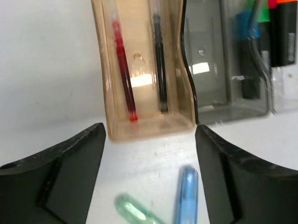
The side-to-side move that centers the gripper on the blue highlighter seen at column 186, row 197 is 4.2 centimetres to the right.
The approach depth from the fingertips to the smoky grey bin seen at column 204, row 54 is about 13.3 centimetres.
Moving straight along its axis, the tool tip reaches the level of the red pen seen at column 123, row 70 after 9.7 centimetres.
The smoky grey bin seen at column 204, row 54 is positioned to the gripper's right.
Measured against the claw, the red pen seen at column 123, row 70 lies left.
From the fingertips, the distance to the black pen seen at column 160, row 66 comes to 11.2 centimetres.
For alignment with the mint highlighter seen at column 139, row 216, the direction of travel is left.
